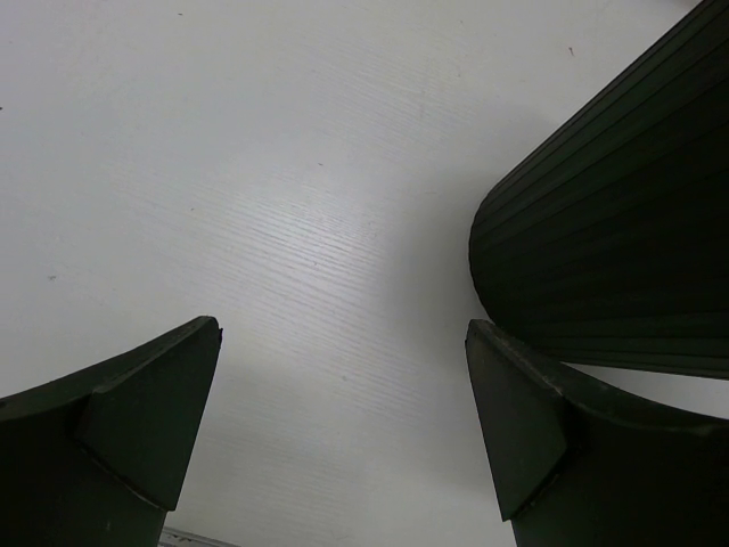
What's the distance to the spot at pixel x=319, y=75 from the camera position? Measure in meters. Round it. About 0.39m.
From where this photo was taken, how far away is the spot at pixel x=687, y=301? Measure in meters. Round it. The spot at pixel x=687, y=301 sits about 0.20m away.
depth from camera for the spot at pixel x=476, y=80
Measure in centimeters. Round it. About 43cm from the camera.
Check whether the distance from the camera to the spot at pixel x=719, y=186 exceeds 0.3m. No
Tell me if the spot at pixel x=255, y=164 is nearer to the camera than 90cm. Yes
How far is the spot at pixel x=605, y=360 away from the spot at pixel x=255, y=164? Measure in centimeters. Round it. Somewhere around 29cm.
